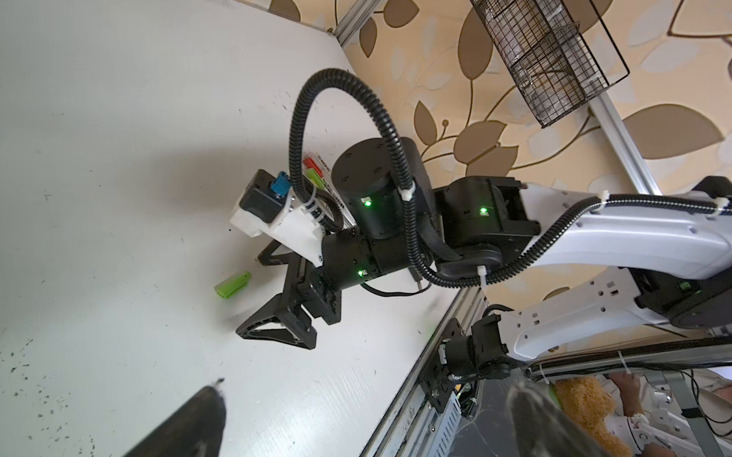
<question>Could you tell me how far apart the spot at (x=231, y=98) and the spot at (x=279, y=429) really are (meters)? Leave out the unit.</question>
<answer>0.431</answer>
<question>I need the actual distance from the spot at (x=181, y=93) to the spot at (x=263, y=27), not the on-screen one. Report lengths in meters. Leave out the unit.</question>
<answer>0.284</answer>
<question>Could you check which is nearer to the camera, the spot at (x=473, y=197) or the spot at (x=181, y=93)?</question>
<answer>spot at (x=473, y=197)</answer>
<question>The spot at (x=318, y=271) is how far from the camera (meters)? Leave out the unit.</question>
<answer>0.288</answer>
